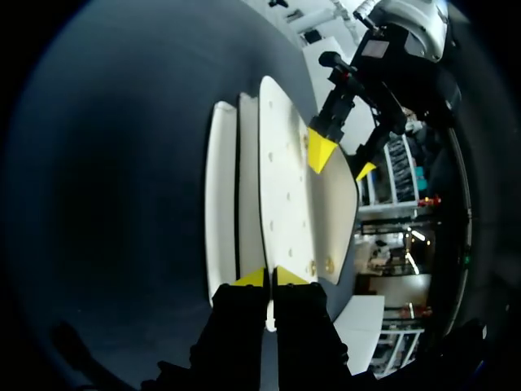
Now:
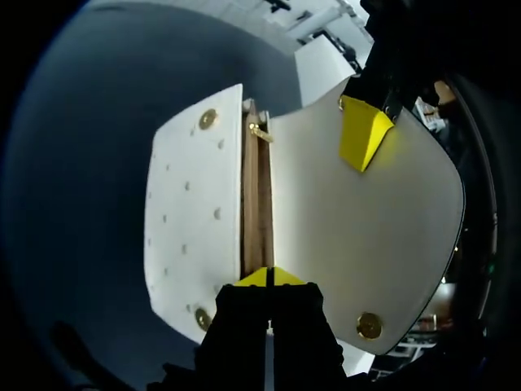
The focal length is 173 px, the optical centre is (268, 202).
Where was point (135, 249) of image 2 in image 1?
[193, 232]
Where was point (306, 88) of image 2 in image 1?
[318, 82]
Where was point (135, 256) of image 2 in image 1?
[193, 241]
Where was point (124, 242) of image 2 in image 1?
[178, 222]
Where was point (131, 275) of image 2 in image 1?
[187, 272]
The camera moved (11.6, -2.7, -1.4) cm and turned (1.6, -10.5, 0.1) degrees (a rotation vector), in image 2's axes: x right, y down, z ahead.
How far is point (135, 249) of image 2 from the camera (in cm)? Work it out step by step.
In image 1: (193, 232)
Lens distortion: too large to triangulate
Depth ~ 14.8 cm
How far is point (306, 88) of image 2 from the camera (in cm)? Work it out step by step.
In image 1: (318, 82)
Lens distortion: too large to triangulate
Depth ~ 39.9 cm
